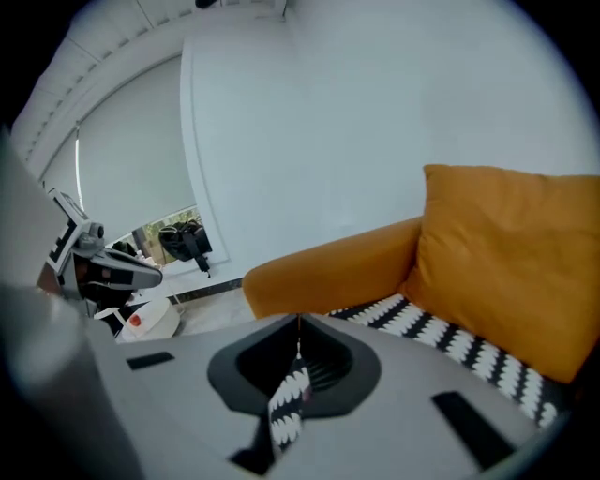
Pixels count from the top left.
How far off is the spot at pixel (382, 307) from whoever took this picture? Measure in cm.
32.1 cm
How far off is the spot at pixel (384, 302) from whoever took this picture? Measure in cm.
33.4 cm
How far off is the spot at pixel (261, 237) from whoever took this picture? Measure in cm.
111.0 cm
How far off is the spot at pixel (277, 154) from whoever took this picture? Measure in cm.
94.5 cm
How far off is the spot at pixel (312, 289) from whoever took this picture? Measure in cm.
29.3 cm
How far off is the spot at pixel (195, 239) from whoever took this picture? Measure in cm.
92.9 cm
